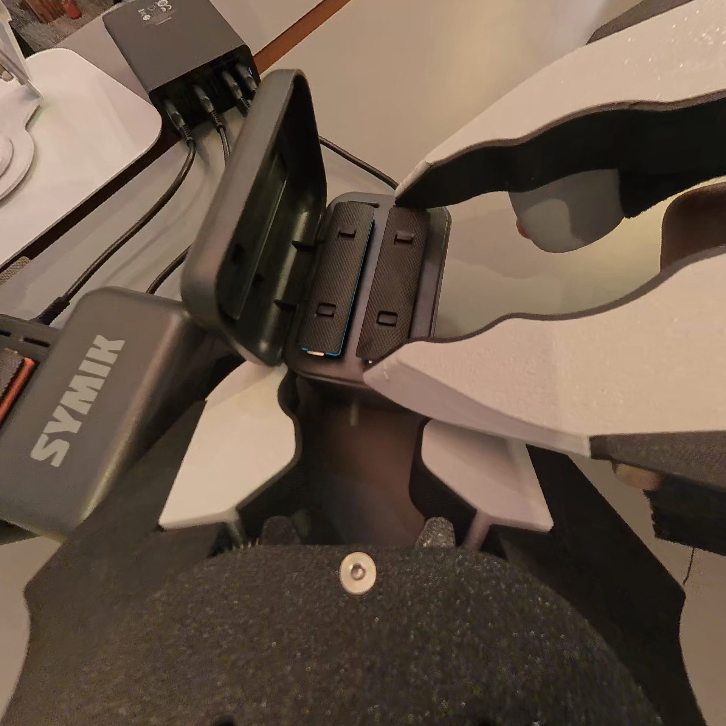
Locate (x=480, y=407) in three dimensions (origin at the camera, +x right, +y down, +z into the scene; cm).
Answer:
(2.4, 0.9, 6.1)

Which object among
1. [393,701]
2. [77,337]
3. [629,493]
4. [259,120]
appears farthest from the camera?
[629,493]

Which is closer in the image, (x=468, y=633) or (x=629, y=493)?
(x=468, y=633)

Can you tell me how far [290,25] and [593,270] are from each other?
0.284 m

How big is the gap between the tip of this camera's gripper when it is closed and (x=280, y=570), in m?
0.105

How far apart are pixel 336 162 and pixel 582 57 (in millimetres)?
146

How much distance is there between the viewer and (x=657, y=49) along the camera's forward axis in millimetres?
61

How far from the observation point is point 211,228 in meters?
0.065

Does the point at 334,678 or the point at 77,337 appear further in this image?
the point at 77,337

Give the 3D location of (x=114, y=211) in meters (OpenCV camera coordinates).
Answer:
(-0.156, -0.095, 0.192)

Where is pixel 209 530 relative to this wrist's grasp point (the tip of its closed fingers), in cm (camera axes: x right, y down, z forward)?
(-2.8, 4.1, -8.5)

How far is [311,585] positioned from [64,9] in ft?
8.952

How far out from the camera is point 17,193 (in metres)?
0.199

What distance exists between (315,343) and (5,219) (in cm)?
24.7

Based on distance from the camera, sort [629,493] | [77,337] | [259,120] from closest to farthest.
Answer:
[259,120] → [77,337] → [629,493]

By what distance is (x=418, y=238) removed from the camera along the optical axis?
102mm

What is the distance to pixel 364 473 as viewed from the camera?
0.134m

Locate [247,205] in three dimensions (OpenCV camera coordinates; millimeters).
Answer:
(-27, -36, 70)

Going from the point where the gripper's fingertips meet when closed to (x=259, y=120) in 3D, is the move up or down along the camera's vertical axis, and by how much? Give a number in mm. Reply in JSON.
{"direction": "up", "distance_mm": 49}

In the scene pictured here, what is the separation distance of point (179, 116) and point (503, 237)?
0.206 metres

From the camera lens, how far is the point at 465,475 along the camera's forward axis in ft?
0.228

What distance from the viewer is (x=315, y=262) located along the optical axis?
4.30 inches

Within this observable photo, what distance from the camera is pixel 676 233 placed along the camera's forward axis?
0.088 m

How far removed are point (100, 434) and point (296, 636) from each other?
81 mm

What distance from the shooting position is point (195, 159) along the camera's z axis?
200 millimetres

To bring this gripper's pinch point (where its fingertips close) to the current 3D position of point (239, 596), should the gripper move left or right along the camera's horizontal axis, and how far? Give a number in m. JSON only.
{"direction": "left", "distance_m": 0.018}
